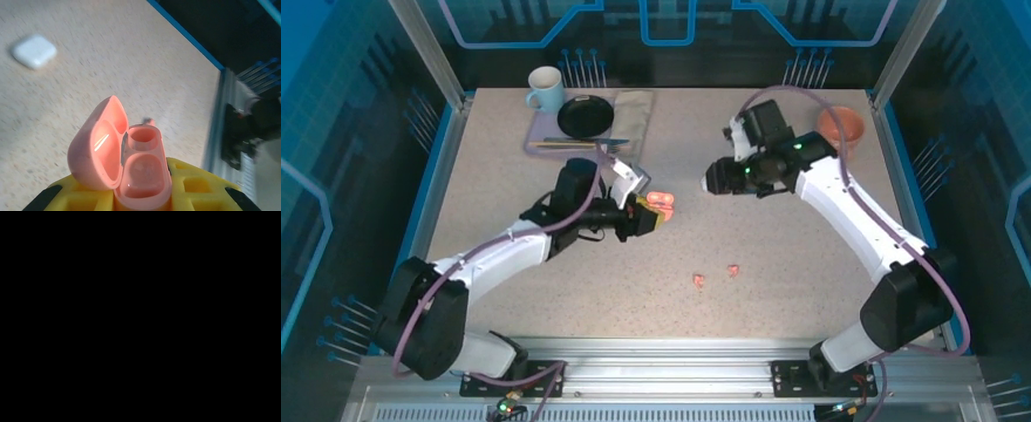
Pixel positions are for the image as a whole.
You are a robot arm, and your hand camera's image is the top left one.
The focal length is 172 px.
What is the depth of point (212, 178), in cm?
6.6
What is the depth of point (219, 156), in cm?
40.1
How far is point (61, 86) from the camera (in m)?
0.276
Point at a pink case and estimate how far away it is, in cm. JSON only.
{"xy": [143, 176], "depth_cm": 6.8}
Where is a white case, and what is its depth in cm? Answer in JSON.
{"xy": [35, 51], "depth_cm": 25.7}
